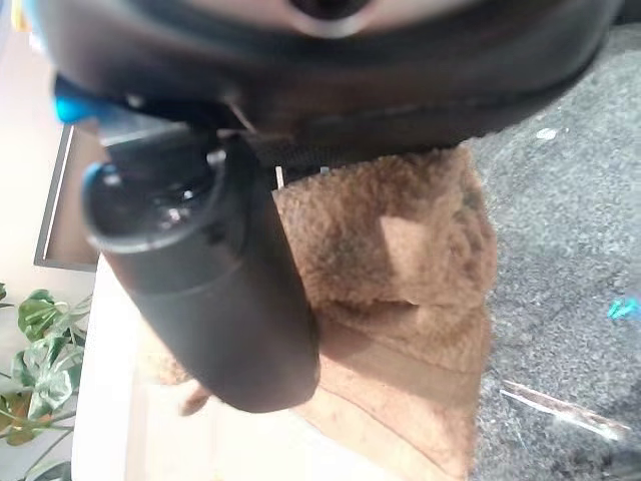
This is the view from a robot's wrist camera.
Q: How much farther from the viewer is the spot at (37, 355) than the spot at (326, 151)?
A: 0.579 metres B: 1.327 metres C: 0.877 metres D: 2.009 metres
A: C
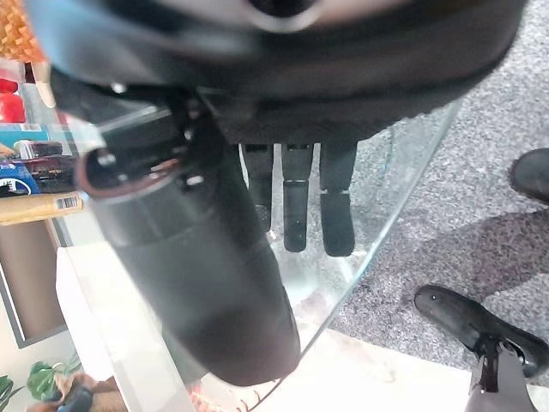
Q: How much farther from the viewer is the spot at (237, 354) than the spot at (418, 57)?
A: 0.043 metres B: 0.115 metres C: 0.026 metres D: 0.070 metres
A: A
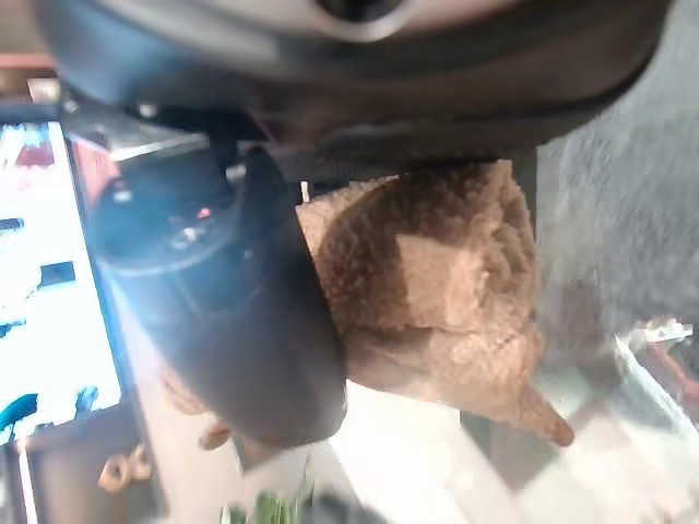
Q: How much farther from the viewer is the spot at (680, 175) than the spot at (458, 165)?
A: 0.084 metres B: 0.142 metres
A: B
